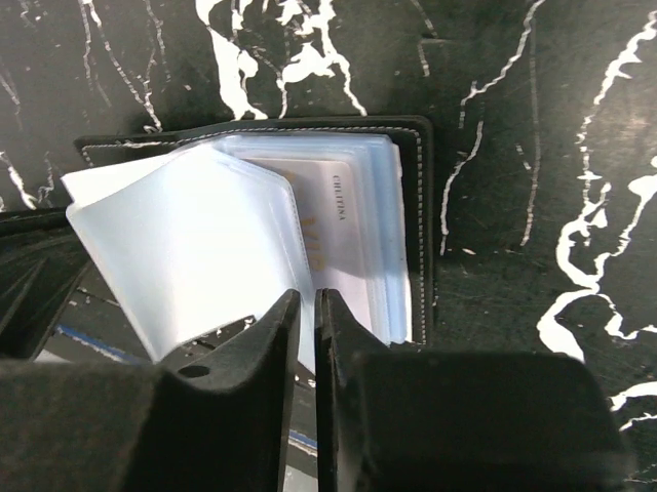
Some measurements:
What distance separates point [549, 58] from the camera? 110 mm
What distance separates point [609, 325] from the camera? 150 mm
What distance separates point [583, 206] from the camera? 129 mm
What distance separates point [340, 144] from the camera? 136 mm
